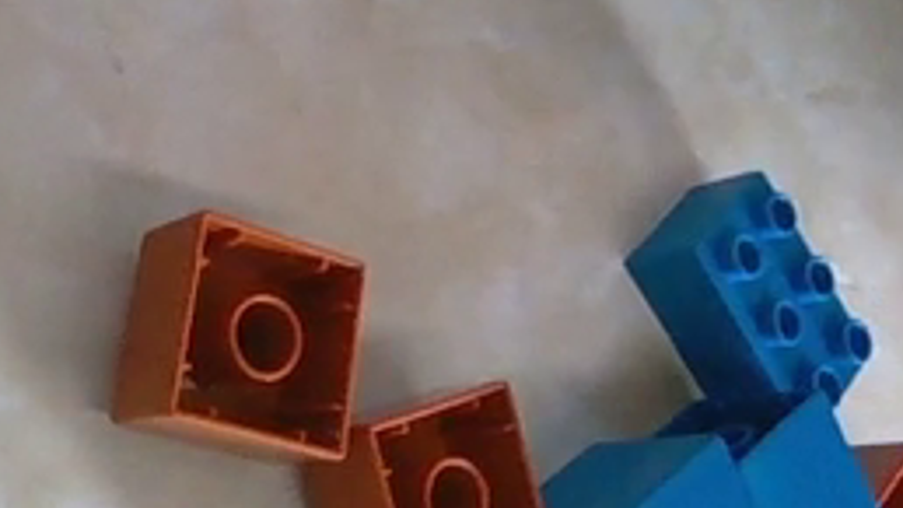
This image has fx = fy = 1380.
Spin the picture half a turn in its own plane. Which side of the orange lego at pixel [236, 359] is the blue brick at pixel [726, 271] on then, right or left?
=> Left.
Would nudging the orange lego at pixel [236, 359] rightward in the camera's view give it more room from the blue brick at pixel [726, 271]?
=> No.
